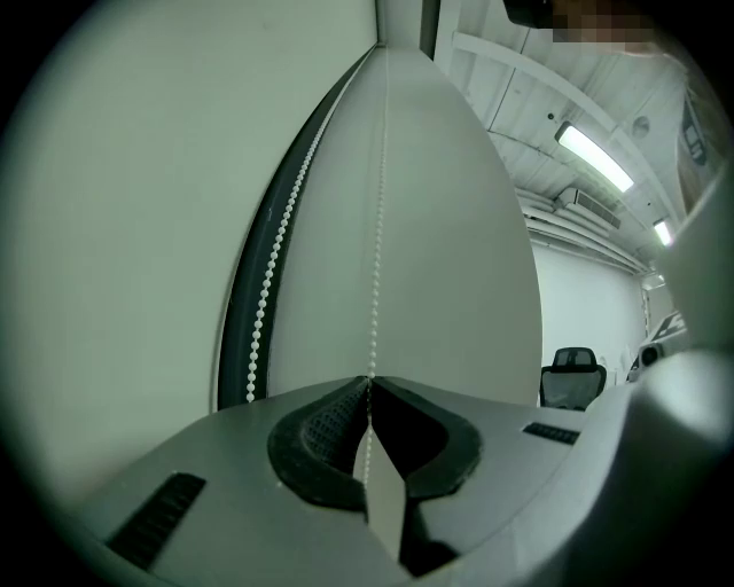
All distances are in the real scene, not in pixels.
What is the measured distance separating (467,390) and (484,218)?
0.16 m

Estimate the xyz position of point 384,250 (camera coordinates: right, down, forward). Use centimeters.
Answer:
(1.3, -3.6, 13.9)

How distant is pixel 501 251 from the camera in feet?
0.44

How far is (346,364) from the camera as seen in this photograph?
130mm

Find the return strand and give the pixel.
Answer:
(264,300)

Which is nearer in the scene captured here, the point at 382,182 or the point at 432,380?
the point at 432,380

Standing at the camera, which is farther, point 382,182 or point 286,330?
point 382,182

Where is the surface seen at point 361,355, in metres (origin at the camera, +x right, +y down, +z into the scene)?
(-0.006, 0.048, 0.132)

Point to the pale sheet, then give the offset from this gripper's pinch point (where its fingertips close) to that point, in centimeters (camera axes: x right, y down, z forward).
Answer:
(459, 229), offset (7.1, -11.1, 2.8)

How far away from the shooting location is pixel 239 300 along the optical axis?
11.4 centimetres

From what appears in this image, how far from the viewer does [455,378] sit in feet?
0.42

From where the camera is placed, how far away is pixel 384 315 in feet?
0.42

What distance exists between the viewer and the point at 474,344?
12.0 centimetres

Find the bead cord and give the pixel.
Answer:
[376, 268]

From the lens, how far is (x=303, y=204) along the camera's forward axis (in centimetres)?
15.3

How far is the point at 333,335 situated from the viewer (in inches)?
5.07

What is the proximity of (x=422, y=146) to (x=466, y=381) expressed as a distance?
0.25m

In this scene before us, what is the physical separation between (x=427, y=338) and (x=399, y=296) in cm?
3.8
